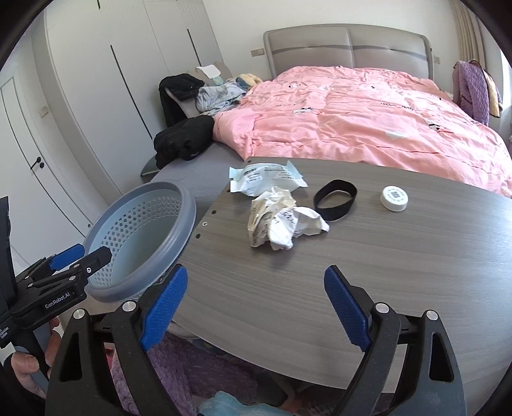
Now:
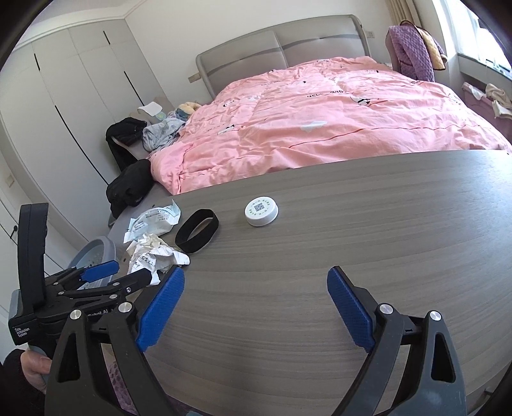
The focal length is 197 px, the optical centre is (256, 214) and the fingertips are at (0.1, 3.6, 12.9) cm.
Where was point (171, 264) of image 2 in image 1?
[309, 227]
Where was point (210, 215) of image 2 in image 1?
[345, 188]
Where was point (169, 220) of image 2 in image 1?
[295, 181]
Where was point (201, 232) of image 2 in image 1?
[345, 203]
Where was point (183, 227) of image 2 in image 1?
[319, 192]
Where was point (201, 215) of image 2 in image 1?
[336, 186]
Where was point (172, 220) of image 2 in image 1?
[297, 182]
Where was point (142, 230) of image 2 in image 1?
[256, 183]
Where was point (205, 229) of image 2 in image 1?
[351, 201]
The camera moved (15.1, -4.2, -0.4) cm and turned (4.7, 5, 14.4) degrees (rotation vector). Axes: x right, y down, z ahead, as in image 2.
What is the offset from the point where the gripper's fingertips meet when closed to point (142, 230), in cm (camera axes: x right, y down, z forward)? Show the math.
Same point in image 1: (256, 183)
Lens distortion: too large to triangulate
Depth by eye ≈ 27.8 cm
Right of the camera ≈ -18.3 cm
Down from the camera ≈ 2.6 cm
Offset = (right, down, depth) − fingertips = (-18.3, 2.6, 27.8) − (0.1, 3.6, 12.9) = (-18.4, -1.0, 14.9) cm
Between the fingers? no
